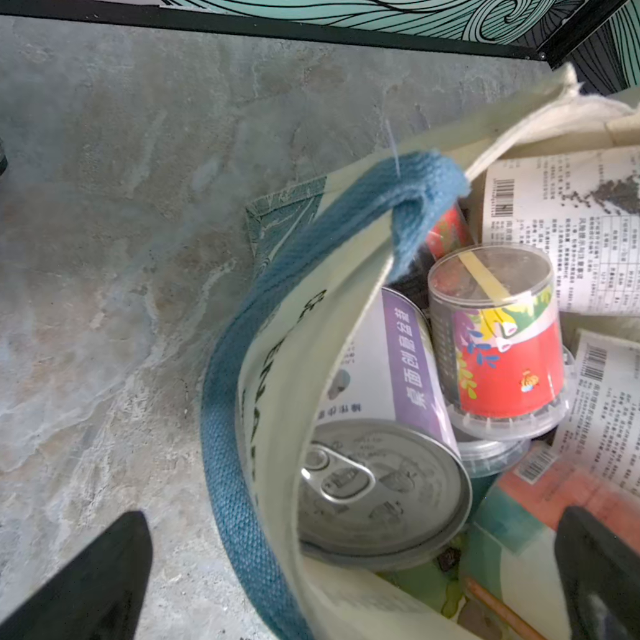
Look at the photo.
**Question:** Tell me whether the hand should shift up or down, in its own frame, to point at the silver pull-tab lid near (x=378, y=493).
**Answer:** down

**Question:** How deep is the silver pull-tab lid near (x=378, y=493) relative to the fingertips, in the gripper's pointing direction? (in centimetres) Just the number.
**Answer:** 3.9

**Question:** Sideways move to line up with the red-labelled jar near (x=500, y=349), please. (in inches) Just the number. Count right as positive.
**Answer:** 2.5

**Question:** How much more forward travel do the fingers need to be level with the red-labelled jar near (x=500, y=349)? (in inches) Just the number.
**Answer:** 3.4

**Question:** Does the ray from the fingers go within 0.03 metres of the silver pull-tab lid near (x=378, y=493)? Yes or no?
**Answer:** no

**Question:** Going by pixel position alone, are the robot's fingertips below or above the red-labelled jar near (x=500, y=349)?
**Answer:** below

